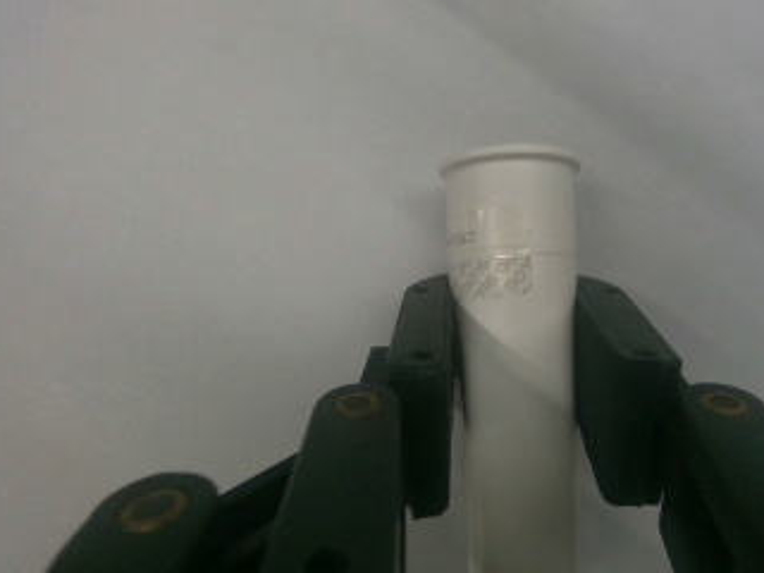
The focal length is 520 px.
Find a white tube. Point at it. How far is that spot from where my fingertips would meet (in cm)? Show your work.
Where the fingertips would meet: pixel (496, 316), depth ≈ 11.2 cm
White tube: pixel (509, 201), depth ≈ 8.8 cm
Ahead = object depth − fingertip depth = 8.8 − 11.2 = -2.4 cm
Right of the fingertips ≈ 0.0 cm
Down from the fingertips ≈ -2.1 cm
Distance = √(ahead² + right² + down²) = √((-2.4)² + 0.0² + (-2.1)²) = 3.2 cm
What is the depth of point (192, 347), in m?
0.11
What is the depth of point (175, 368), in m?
0.11
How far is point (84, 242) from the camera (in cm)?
11.2
